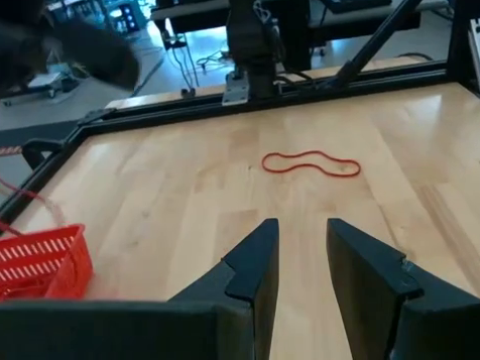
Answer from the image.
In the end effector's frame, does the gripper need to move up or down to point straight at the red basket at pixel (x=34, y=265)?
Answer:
Down.
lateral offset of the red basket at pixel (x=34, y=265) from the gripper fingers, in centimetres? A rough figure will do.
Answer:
Left by 27 cm.
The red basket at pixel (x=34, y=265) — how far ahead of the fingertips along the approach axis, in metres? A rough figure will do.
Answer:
0.20 m.
